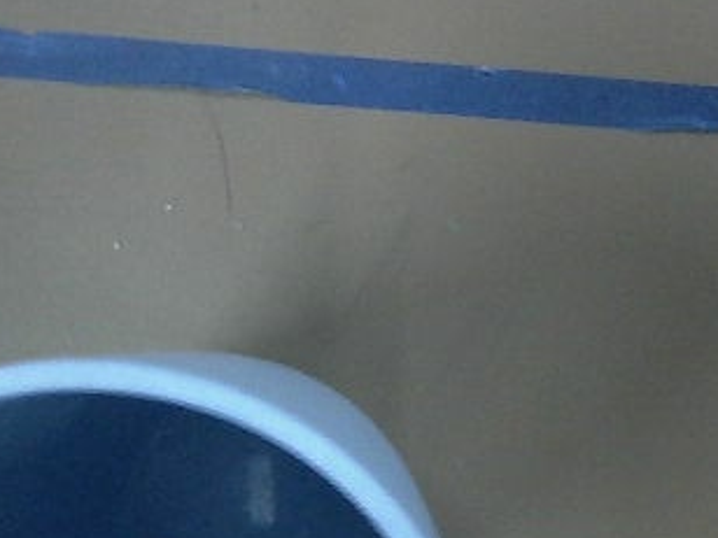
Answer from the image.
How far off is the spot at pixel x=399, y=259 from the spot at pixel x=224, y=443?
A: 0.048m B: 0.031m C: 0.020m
A: 0.048m
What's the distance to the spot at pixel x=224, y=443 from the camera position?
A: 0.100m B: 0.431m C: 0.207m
C: 0.207m
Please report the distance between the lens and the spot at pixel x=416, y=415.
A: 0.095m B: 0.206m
B: 0.206m
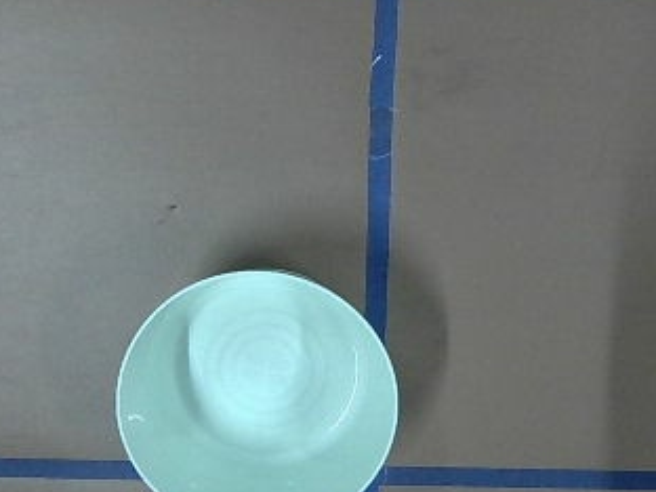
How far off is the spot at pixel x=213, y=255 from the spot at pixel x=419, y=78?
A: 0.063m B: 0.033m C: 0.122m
C: 0.122m
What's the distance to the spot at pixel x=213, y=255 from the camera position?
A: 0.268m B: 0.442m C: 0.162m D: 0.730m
B: 0.442m
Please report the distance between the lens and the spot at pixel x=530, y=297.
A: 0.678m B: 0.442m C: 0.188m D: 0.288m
B: 0.442m
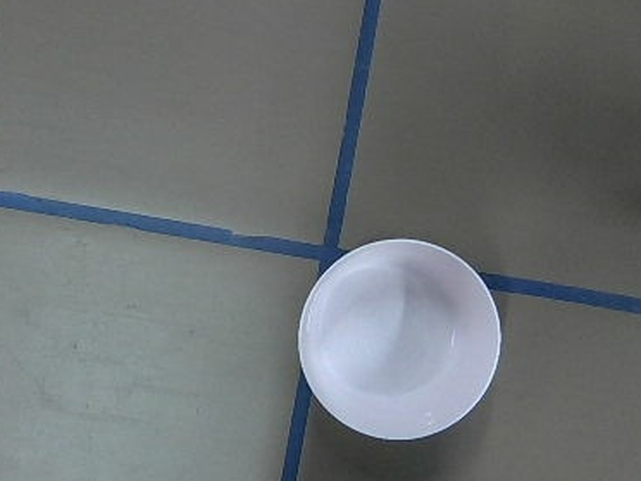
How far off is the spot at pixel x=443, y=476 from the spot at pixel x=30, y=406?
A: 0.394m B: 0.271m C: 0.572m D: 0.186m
B: 0.271m
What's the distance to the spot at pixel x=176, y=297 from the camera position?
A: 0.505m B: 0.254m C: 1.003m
A: 0.505m
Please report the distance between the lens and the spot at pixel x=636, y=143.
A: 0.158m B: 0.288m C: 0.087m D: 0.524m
D: 0.524m
